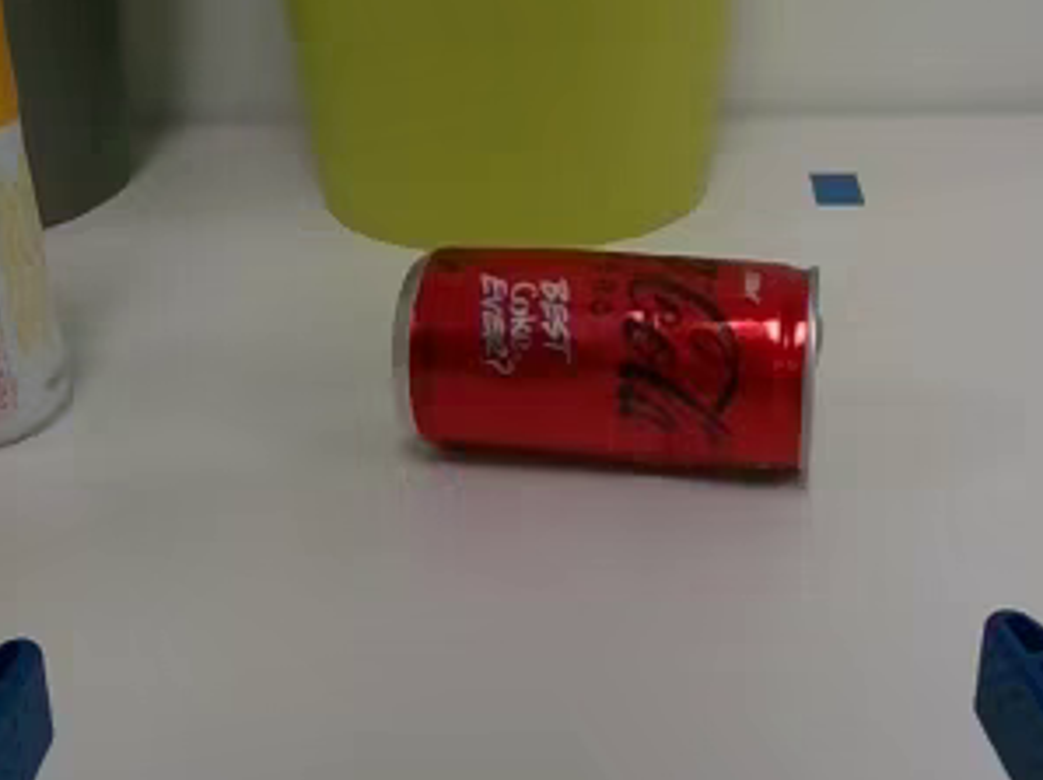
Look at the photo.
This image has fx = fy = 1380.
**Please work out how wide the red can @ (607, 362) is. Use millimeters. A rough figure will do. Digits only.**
56

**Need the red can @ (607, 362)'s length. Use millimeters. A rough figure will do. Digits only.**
100

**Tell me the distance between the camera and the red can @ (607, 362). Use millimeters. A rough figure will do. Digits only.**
336

